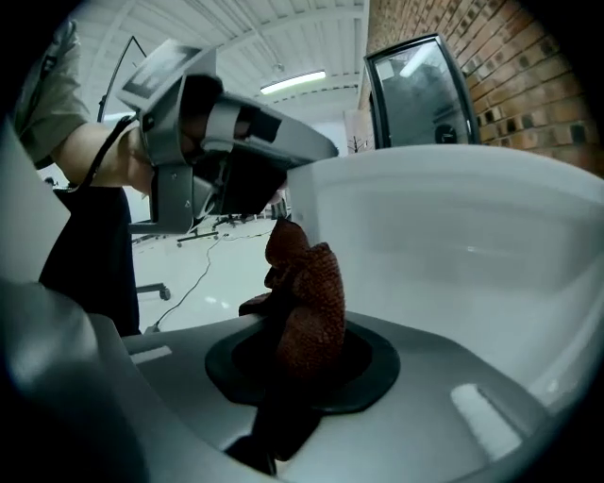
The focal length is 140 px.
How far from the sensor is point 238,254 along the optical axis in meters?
1.071

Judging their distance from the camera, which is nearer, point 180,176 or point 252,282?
point 180,176

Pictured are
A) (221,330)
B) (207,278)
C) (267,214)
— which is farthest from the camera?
(267,214)

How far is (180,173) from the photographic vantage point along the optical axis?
0.299 feet

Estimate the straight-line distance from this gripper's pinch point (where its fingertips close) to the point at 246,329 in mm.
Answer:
57

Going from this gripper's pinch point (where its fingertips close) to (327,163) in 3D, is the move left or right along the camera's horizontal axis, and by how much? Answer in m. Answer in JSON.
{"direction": "right", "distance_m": 0.027}

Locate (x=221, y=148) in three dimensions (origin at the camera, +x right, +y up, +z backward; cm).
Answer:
(-6.9, 7.4, -9.8)

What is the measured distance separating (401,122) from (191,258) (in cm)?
162.7

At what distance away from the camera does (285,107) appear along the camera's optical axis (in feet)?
9.150

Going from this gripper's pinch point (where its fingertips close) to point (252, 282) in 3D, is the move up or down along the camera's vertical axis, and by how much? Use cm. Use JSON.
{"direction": "down", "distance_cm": 17.7}

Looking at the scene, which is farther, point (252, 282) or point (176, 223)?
point (252, 282)

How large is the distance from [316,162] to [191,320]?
65.4 centimetres

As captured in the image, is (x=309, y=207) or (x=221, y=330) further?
(x=309, y=207)

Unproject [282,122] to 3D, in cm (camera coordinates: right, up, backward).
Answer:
(-1.7, 9.4, -9.7)

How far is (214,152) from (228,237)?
1761mm

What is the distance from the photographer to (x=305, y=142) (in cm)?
10.7

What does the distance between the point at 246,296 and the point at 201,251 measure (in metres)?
0.986

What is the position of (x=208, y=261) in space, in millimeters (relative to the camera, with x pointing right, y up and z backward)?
(-726, -188, -957)

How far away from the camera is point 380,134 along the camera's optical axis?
1.493 feet

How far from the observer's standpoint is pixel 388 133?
17.38 inches

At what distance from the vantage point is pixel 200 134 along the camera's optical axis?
0.286 feet

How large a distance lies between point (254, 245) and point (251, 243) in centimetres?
8.2

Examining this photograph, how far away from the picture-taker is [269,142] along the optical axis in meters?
0.098

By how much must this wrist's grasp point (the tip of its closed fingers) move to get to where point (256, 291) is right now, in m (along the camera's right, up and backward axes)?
(-0.206, -0.195, -0.494)

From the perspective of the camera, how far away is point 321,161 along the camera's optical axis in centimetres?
11.0

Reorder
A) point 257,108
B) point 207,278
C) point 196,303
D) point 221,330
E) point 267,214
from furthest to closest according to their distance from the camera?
point 267,214 → point 207,278 → point 196,303 → point 257,108 → point 221,330

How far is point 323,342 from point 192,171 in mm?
149
